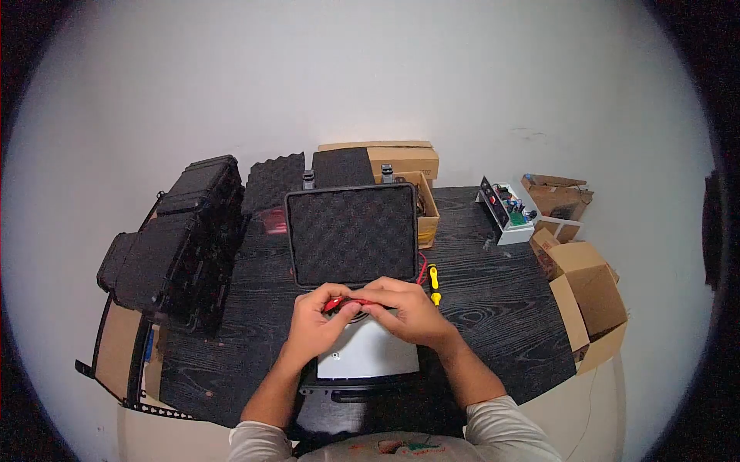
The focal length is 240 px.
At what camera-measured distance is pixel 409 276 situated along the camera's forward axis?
1.663 ft

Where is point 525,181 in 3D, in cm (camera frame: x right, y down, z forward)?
(108.4, -32.1, 125.6)

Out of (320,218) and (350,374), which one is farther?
(320,218)

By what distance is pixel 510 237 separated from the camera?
0.645 metres

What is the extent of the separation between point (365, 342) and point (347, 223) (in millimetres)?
248

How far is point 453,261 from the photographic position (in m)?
0.641

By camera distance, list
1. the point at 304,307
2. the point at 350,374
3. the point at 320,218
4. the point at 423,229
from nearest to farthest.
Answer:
the point at 304,307, the point at 350,374, the point at 320,218, the point at 423,229

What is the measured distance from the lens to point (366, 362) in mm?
416

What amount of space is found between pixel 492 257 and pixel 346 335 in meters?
0.495

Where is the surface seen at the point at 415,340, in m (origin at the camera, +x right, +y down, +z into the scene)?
(0.079, 0.158, 0.308)

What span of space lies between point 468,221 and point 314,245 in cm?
54.0

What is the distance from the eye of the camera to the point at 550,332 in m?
0.462

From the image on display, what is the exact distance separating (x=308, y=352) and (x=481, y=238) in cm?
63.3

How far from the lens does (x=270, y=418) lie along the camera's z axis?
0.288m

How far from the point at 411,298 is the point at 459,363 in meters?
0.157

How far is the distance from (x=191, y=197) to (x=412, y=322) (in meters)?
0.612

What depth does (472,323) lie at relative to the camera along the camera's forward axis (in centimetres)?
51.9

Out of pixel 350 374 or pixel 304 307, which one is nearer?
pixel 304 307

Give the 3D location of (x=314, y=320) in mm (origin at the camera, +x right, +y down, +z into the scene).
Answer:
(-64, 127, 311)

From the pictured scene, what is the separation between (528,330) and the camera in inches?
18.90

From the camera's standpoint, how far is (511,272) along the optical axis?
59.6 cm

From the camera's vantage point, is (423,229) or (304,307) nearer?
(304,307)

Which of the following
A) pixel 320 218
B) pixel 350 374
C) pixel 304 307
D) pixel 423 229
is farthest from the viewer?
pixel 423 229
